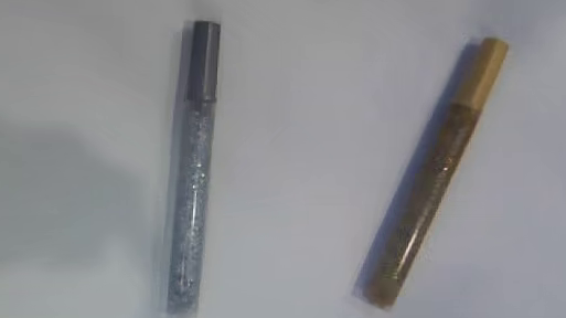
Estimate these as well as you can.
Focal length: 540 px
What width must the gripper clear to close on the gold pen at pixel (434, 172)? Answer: Approximately 1.3 cm
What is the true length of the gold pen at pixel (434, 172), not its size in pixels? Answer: Approximately 12.6 cm
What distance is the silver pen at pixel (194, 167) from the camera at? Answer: Approximately 23.3 cm
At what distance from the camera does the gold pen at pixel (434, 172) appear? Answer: Approximately 24.1 cm
